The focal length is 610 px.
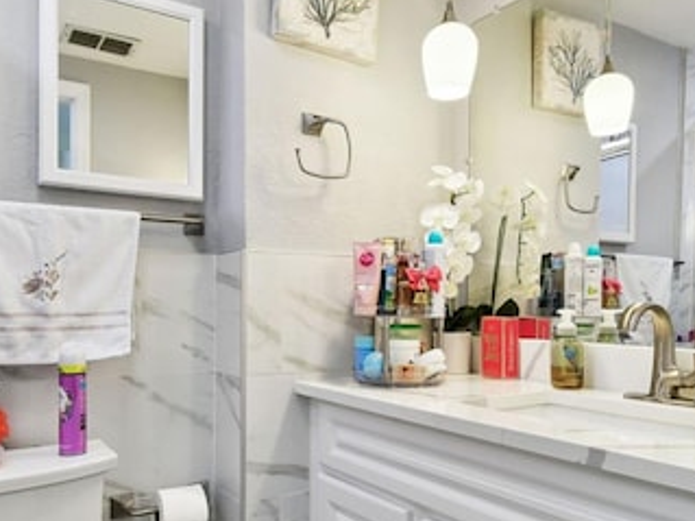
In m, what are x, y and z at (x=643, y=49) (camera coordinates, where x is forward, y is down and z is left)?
(1.56, -0.50, -0.70)

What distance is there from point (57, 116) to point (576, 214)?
134cm

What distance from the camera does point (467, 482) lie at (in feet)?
3.54

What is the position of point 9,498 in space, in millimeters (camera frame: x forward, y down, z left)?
(1110, 456, 648)

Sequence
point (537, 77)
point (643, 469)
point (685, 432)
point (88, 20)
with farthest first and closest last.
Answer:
point (537, 77) → point (88, 20) → point (685, 432) → point (643, 469)

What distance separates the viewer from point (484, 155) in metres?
1.91

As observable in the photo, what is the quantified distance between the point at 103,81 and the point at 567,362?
52.6 inches

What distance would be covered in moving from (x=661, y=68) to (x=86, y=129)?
1371 mm

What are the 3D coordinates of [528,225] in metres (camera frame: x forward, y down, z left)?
(1.78, -0.09, -0.51)

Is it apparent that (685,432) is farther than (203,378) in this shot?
No

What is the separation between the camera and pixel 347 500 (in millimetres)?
1373

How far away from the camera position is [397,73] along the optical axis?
6.14 feet

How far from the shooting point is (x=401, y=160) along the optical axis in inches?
73.4

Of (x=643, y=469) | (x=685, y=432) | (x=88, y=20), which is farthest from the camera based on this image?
(x=88, y=20)

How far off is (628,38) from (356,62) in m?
0.69

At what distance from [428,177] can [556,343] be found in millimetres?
648

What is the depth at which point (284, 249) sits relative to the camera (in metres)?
1.58

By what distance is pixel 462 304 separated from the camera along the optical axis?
1.96 m

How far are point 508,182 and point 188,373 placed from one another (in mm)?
1063

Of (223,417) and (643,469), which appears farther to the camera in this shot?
(223,417)

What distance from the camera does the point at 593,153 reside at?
1.66 meters

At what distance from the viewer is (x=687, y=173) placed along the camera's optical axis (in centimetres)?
145

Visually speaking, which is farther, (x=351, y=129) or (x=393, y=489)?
(x=351, y=129)
